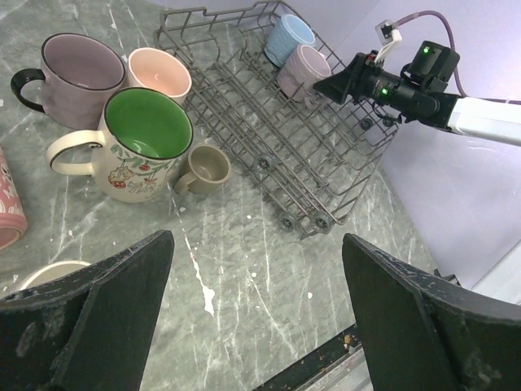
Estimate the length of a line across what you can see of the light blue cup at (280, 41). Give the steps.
Actual size ≈ 11.6 cm
Edges: (265, 52), (306, 24)
Apparent size = √((306 − 265)² + (52 − 24)²) = 50 px
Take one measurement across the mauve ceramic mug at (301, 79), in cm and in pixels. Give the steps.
Actual size ≈ 11.6 cm
Edges: (292, 99), (316, 51)
Apparent size = √((316 − 292)² + (99 − 51)²) = 54 px
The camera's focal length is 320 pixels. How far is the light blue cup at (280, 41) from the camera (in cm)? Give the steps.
Depth = focal length × actual size ÷ apparent size = 320 × 11.6 ÷ 50 = 74.2 cm
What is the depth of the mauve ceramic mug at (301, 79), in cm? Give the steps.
Depth = focal length × actual size ÷ apparent size = 320 × 11.6 ÷ 54 = 68.7 cm
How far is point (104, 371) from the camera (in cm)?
8.8
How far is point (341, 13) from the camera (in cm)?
84.4
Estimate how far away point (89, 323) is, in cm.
8.0
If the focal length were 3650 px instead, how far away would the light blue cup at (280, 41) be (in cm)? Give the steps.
Depth = focal length × actual size ÷ apparent size = 3650 × 11.6 ÷ 50 = 846.8 cm
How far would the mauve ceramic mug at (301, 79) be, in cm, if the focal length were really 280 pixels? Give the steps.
Depth = focal length × actual size ÷ apparent size = 280 × 11.6 ÷ 54 = 60.1 cm
